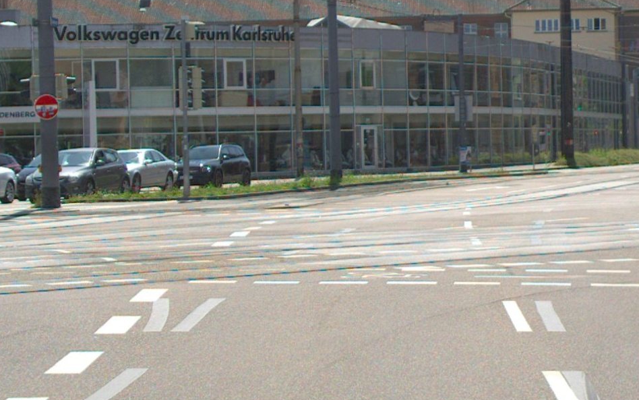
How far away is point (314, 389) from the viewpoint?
14.9 meters

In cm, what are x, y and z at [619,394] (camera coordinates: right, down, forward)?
(189, 122, 1454)

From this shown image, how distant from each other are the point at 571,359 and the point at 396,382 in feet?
6.86

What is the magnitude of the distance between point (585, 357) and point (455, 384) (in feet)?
6.97

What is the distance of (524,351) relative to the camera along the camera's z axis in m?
17.3

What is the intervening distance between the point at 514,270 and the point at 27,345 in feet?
29.0

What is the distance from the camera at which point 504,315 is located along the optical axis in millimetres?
20365

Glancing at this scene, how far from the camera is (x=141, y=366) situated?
16326 mm

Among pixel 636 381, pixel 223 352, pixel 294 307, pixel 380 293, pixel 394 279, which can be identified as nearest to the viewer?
pixel 636 381

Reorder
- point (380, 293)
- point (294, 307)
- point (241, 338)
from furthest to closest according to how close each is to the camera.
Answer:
point (380, 293) > point (294, 307) > point (241, 338)

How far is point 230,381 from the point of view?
15.4 m

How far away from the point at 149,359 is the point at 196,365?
605mm

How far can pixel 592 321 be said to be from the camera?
19.8 meters

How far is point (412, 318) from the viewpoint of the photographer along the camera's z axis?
784 inches

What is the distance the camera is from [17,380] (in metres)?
15.5

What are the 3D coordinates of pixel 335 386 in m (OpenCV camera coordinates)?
(0.10, 1.20, 14.98)

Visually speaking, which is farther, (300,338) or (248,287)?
(248,287)

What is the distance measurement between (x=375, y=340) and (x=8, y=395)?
447 cm

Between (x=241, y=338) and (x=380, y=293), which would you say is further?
(x=380, y=293)

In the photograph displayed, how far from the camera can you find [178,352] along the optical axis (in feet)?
56.6

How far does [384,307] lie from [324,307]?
541 mm

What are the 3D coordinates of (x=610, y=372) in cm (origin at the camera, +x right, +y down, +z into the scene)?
(200, 117, 1584)

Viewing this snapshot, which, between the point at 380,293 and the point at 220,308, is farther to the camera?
the point at 380,293
